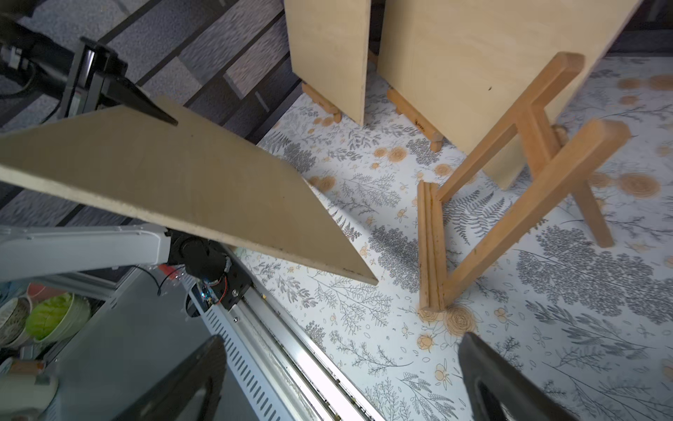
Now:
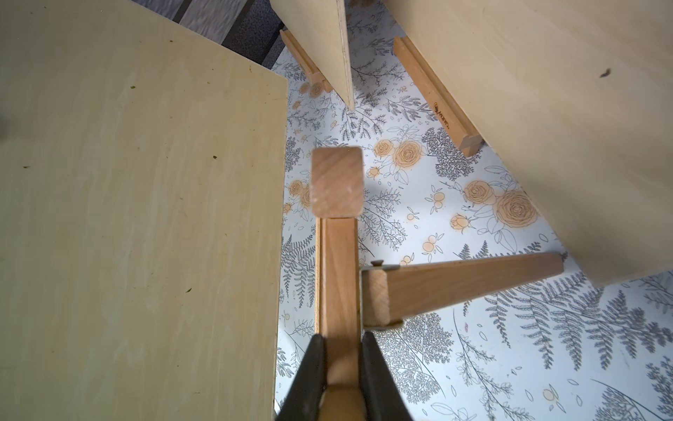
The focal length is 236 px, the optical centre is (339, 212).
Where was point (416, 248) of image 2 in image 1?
[408, 204]
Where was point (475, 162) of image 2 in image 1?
[439, 155]
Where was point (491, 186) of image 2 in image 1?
[450, 166]
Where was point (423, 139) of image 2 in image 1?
[406, 146]
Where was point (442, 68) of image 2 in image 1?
[418, 103]
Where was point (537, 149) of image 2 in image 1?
[470, 131]
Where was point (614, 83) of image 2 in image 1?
[494, 92]
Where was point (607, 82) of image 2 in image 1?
[492, 92]
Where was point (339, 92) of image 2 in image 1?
[351, 116]
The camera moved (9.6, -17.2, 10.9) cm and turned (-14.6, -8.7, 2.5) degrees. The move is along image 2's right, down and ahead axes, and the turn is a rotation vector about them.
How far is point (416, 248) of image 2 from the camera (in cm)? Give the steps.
Match in image 1: (408, 204)
Lens distortion: small
Corrected for the turn = (408, 204) rotated by (14.6, 8.7, -2.5) degrees = (452, 135)
Disparity in y = 135 − 248 = -113 px
Pixels from centre = 135 − 212 = -77 px
Depth = (focal length × move down − pixels from centre × move ahead) / disparity = (236 × (-17.2) − (-77) × 10.9) / (-113) = (-4059.2 − (-839.3)) / (-113) = -3219.9 / (-113) = 28.5 cm
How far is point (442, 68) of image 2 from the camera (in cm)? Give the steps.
Match in image 1: (418, 103)
Lens distortion: small, but non-square pixels can throw off triangulation
Depth by eye ≈ 27.7 cm
